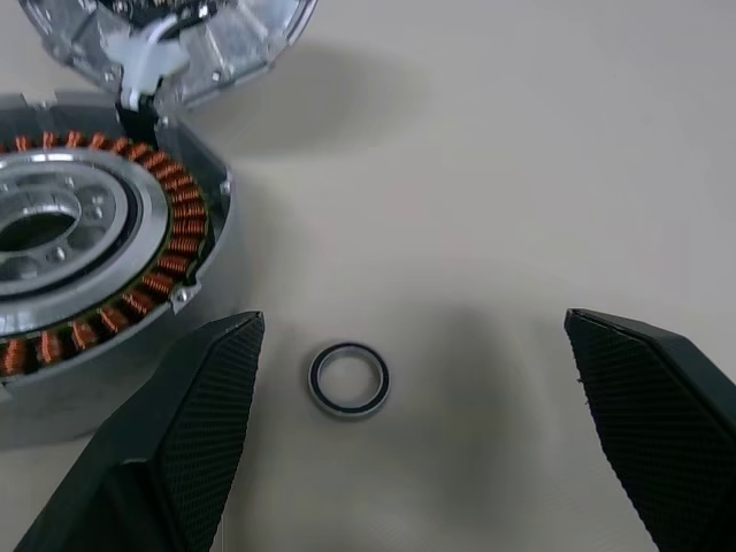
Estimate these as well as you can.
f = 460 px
depth reading for the surface at [432, 319]	127mm
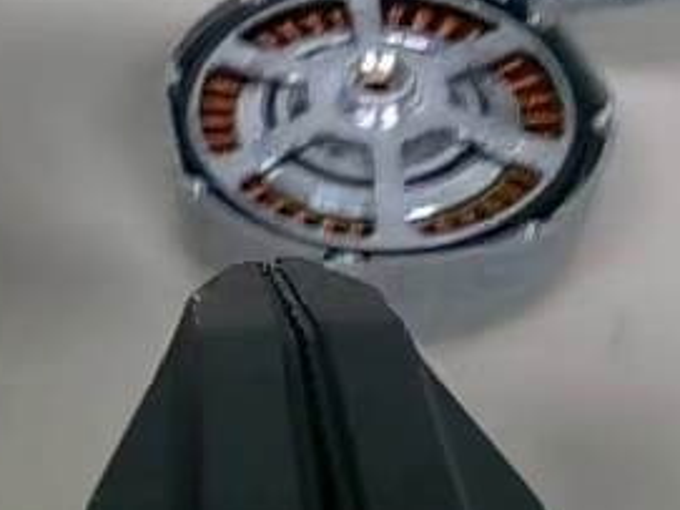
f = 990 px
depth reading for the motor housing at [390, 114]	207mm
